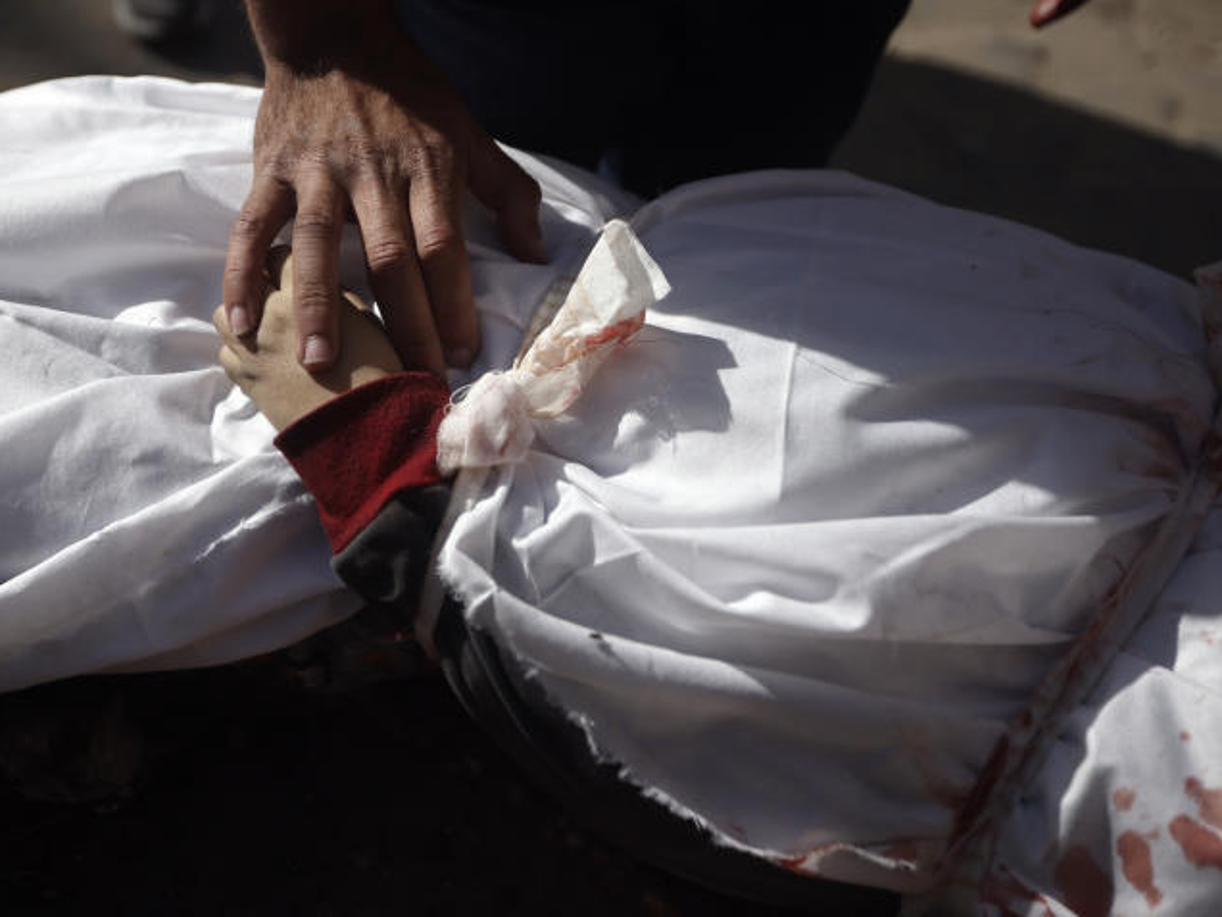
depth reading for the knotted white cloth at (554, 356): 103.2 cm
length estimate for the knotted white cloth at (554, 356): 16.0 cm
